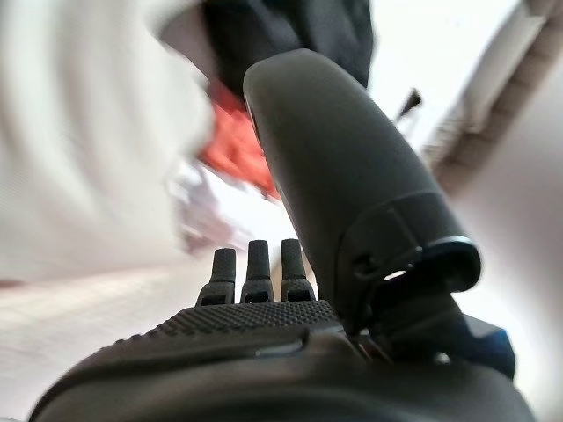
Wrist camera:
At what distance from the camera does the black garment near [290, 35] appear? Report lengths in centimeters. 28.1
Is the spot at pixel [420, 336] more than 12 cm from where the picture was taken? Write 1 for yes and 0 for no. 0
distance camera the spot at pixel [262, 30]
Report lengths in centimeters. 25.5
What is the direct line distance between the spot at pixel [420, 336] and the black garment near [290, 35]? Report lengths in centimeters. 30.8
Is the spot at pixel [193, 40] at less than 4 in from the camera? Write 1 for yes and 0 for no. 0
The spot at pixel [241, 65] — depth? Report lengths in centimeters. 26.3
